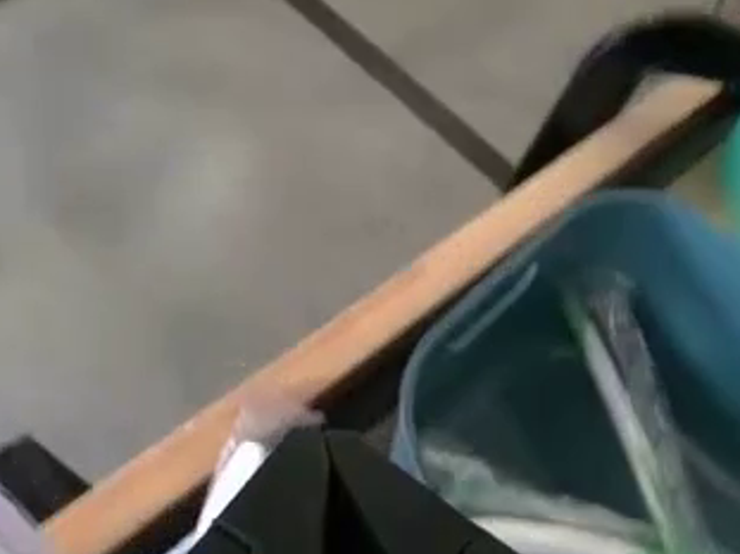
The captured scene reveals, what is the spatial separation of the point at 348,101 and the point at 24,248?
734 millimetres

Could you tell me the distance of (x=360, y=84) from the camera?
169.7 cm

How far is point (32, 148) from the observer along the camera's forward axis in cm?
141.2

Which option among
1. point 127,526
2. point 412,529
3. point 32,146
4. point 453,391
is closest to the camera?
point 412,529

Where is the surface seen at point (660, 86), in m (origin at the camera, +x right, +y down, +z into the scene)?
(0.146, -0.096, 0.431)

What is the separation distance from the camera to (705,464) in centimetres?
31.6

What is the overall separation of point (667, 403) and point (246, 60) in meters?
1.507

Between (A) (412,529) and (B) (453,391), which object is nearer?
(A) (412,529)

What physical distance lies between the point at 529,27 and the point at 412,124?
0.460 metres

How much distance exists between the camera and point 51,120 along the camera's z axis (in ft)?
4.798

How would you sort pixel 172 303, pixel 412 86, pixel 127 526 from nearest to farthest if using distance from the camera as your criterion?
pixel 127 526
pixel 172 303
pixel 412 86

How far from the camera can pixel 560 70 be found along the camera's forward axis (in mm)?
1848

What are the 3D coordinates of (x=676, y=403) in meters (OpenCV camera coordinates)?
(0.119, 0.051, 0.322)

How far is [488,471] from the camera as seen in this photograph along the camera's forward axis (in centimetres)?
28.0

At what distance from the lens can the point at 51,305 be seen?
124.4 cm

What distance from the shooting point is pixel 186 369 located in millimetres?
1240

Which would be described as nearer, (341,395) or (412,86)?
(341,395)

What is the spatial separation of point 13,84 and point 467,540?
164.7 centimetres

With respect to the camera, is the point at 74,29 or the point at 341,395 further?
the point at 74,29

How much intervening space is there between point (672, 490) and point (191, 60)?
1531 millimetres

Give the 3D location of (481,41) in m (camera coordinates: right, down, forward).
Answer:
(0.242, -0.529, 1.852)

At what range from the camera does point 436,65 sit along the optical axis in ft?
5.838

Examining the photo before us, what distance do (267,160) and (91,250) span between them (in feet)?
1.300
